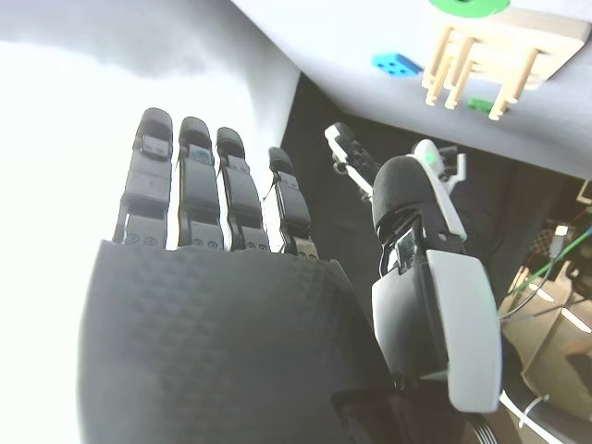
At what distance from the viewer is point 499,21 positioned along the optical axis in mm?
182

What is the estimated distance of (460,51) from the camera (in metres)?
0.213

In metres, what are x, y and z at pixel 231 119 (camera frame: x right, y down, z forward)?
(-0.091, -0.165, 0.406)

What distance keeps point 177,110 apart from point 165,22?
86 mm

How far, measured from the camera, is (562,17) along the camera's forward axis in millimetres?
169

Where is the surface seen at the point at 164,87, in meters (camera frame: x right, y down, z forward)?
(-0.143, -0.162, 0.309)

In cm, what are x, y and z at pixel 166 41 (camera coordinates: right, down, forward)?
(-13.2, -19.8, 28.6)

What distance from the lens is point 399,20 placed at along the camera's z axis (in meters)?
0.238

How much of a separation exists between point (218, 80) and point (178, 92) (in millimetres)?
59

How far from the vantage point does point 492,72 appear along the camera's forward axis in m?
0.245

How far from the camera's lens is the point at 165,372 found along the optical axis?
0.057 m

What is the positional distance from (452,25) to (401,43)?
0.254 feet

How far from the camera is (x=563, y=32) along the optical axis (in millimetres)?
170

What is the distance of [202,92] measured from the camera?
346 millimetres

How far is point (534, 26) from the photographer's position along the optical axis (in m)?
0.175
